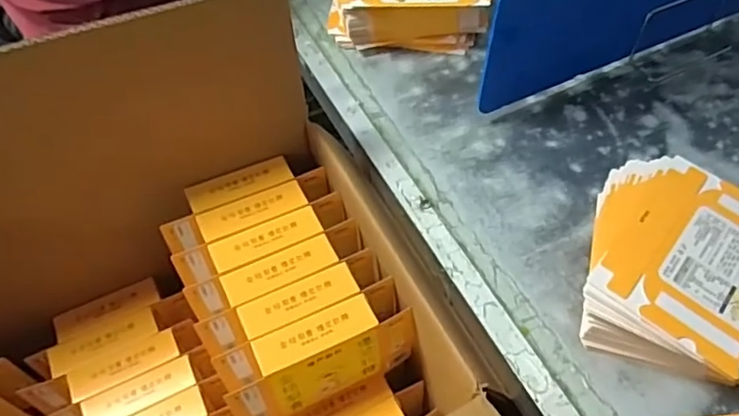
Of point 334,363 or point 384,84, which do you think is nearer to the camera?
point 334,363

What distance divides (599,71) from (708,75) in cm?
14.4

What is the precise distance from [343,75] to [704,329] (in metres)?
0.49

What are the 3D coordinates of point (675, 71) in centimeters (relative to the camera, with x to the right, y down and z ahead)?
(39.0, -17.4, 72.8)

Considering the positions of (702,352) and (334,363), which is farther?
(334,363)

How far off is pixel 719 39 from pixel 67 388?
2.917 ft

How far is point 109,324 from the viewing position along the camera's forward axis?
0.67 meters

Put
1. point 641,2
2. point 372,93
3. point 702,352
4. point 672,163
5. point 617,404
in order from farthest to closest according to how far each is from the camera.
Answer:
point 641,2, point 372,93, point 672,163, point 617,404, point 702,352

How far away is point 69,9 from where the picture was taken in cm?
77.8

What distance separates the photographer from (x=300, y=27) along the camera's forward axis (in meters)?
0.80

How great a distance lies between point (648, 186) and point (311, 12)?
0.51 meters

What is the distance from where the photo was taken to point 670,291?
1.491 ft

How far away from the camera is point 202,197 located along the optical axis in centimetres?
62.2

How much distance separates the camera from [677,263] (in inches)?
18.48

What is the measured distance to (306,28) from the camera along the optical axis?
793 millimetres

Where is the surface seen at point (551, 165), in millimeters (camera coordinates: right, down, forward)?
(198, -46, 635)

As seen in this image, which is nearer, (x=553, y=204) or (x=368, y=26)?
(x=553, y=204)

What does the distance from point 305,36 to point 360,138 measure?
19.4cm

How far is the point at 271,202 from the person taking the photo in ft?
2.03

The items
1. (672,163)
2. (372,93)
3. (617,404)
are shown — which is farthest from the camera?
(372,93)

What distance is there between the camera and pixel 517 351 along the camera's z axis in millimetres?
505

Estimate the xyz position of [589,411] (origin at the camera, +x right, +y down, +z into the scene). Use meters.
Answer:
(0.178, 0.165, 0.474)

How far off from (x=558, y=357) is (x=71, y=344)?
493mm
